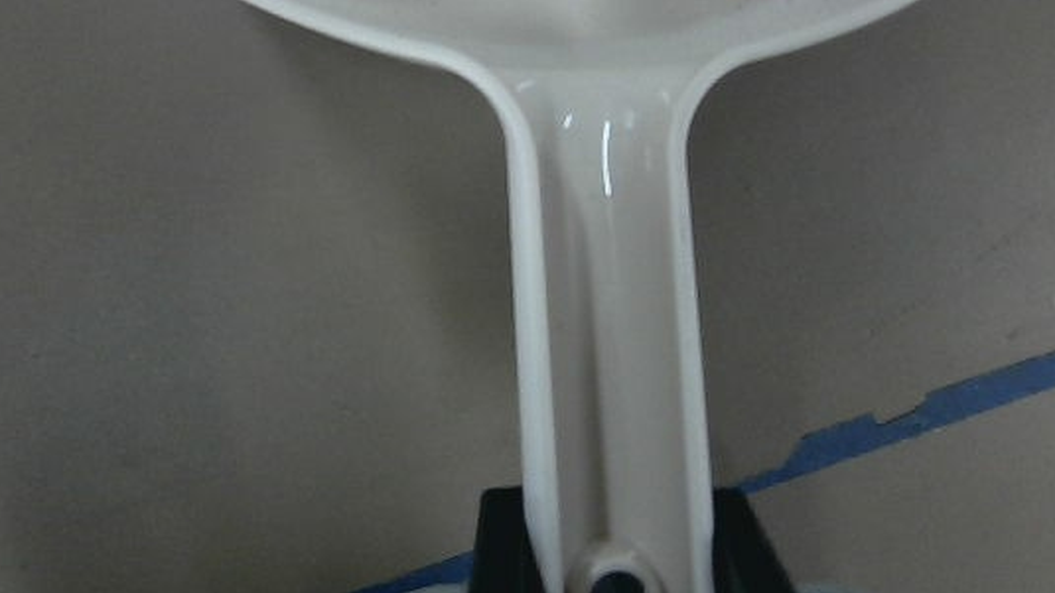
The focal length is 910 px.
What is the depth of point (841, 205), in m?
0.246
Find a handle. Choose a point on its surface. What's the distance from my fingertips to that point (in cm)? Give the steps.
Where the fingertips would meet: at (612, 550), depth ≈ 16.0 cm
Handle: at (618, 475), depth ≈ 14.4 cm
Forward = object depth - fingertip depth = 14.4 - 16.0 = -1.6 cm
Right of the fingertips ≈ 0.0 cm
Down from the fingertips ≈ -1.7 cm
Straight-line distance = sqrt(forward^2 + right^2 + down^2) = sqrt((-1.6)^2 + 0.0^2 + (-1.7)^2) = 2.3 cm
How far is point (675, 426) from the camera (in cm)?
14.3
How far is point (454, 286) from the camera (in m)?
0.231
